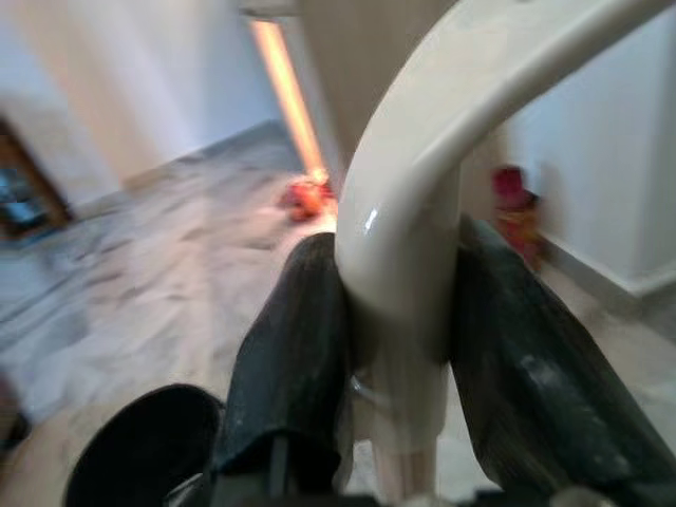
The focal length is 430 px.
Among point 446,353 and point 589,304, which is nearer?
point 446,353

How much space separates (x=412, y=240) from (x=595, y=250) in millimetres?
1035

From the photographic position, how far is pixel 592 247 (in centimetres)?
94.8

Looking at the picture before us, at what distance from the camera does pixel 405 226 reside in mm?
63

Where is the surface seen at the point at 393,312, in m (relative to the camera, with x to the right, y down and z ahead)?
(0.009, 0.011, 0.071)

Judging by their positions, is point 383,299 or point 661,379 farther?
point 661,379

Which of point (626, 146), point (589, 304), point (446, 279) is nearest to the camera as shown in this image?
point (446, 279)

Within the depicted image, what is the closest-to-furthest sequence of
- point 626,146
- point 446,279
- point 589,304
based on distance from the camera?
1. point 446,279
2. point 626,146
3. point 589,304

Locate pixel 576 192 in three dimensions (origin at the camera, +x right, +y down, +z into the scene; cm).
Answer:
(50.9, -11.4, 92.5)

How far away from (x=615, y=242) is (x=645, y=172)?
0.16 metres

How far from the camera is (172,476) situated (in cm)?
84.6

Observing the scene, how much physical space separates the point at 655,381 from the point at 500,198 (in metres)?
0.47

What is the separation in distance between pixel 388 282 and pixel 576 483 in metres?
0.05

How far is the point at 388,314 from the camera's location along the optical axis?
0.234 feet

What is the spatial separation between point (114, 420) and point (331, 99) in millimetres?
766

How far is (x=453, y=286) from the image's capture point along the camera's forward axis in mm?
70

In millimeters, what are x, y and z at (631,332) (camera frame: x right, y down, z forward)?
(609, 184, 897)

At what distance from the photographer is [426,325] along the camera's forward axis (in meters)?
0.07

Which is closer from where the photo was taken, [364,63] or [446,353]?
[446,353]

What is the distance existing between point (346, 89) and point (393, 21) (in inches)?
6.32

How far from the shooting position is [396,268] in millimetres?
66

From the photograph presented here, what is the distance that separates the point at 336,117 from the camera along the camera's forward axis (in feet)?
3.09

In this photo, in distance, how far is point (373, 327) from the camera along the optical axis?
7.4 cm
